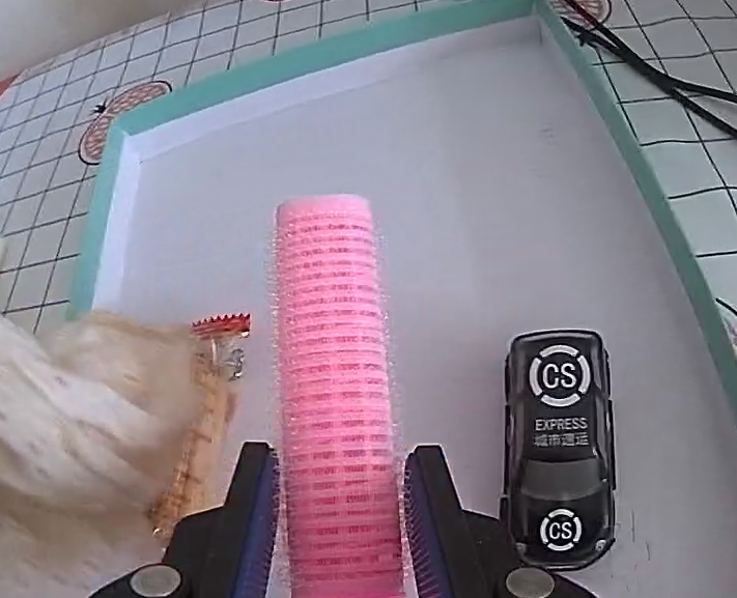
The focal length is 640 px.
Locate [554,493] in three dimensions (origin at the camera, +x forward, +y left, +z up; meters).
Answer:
(0.162, -0.051, -0.053)

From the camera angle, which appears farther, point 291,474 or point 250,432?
point 250,432

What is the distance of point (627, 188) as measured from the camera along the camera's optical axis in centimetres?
22.5

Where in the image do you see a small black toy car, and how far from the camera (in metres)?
(559, 446), 0.163 metres

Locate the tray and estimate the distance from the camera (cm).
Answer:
[461, 203], 25.0 cm

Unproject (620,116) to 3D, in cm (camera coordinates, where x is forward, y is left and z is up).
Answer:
(21.5, -9.3, 6.7)

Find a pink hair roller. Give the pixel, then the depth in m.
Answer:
[334,383], 0.117 m

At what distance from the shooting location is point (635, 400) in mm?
189

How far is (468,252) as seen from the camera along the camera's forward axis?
0.236 metres

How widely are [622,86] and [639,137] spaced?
0.110ft

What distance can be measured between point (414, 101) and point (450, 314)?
11.7 centimetres

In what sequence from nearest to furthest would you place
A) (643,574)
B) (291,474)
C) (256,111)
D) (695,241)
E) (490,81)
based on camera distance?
(291,474) < (643,574) < (695,241) < (490,81) < (256,111)

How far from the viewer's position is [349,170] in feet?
0.906

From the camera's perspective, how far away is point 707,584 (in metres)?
0.153

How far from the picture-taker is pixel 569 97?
26.3 centimetres

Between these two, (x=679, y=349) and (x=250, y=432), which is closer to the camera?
(x=679, y=349)

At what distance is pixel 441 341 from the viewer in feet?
0.722

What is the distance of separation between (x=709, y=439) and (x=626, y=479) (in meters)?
0.030

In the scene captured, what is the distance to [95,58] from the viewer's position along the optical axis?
420 mm

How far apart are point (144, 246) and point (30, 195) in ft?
0.406
